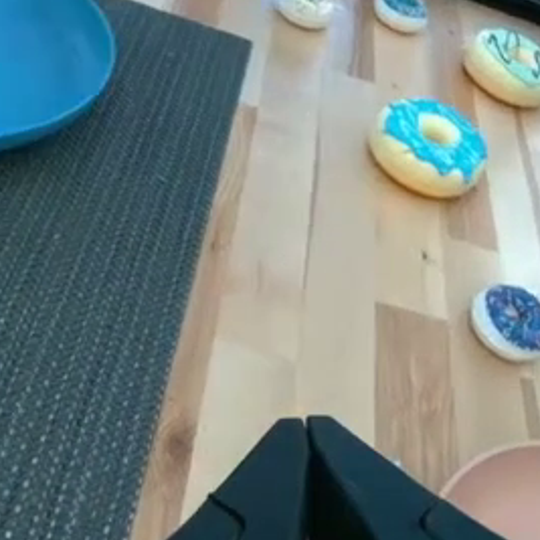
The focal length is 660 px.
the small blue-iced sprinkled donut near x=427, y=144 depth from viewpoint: 0.437 metres
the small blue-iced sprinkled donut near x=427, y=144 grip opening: 0.081 metres
